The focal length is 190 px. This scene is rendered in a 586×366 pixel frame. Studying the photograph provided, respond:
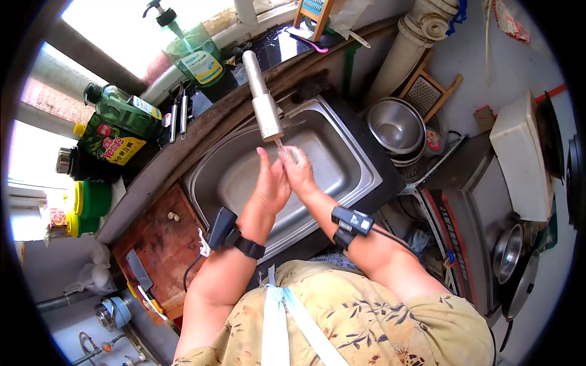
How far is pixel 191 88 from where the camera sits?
1.267ft

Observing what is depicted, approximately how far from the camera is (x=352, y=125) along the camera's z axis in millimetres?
557

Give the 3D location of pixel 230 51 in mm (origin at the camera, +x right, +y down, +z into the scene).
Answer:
(-168, -332, 371)

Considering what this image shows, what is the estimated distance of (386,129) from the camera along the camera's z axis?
725 mm

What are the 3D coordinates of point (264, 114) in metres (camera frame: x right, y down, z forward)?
(-0.042, -0.089, 0.233)

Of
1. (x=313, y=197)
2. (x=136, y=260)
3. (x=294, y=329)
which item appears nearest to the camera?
(x=294, y=329)

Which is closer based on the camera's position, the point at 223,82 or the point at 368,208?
the point at 223,82

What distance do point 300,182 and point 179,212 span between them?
42.9cm

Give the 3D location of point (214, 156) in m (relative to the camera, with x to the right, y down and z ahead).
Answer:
(-0.319, -0.100, 0.680)

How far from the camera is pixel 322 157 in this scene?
736 millimetres

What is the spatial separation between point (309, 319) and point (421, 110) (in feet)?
2.84

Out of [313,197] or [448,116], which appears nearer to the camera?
[313,197]

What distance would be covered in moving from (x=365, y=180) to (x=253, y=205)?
0.37 meters

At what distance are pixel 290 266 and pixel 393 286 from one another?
254 millimetres

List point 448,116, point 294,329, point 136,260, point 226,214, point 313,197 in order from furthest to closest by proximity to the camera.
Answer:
point 448,116 > point 136,260 > point 313,197 > point 226,214 > point 294,329

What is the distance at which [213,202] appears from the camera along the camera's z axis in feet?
2.40

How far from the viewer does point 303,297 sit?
0.752 feet

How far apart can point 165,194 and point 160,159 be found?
0.499 feet

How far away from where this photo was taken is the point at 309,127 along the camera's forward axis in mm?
706

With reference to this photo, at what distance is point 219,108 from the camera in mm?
450

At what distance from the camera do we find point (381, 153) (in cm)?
54.1

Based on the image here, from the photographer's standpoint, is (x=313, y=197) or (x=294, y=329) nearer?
(x=294, y=329)

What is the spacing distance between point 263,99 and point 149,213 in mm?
591
